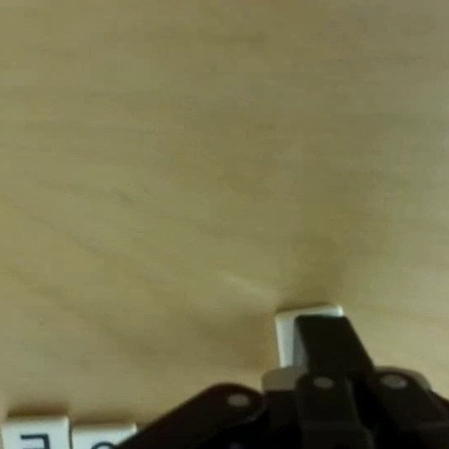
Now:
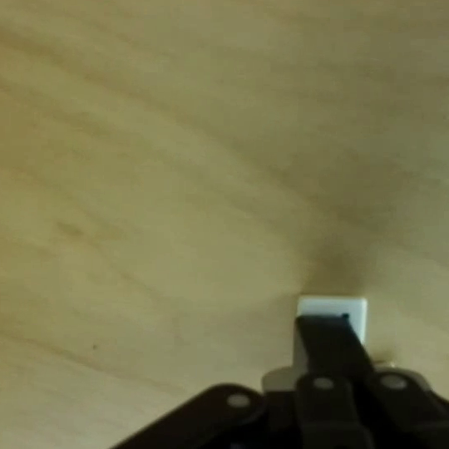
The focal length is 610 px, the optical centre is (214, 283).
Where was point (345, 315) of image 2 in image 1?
moved
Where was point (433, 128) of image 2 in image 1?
out of view
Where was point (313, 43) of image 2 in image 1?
out of view
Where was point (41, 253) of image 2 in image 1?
out of view
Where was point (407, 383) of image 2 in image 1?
on the gripper
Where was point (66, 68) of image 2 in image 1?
out of view
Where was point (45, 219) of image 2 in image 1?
out of view
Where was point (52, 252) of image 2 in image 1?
out of view
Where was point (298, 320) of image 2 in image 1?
on the gripper
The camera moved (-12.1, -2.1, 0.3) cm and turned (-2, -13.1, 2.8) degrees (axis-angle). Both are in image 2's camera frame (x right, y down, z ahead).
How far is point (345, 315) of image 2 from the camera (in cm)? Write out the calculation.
Same point in image 1: it moved, so can't triangulate
Depth by eye ≈ 16.8 cm
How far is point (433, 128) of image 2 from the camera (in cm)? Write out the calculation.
Same point in image 1: out of view, so can't triangulate
Depth by eye ≈ 15.1 cm
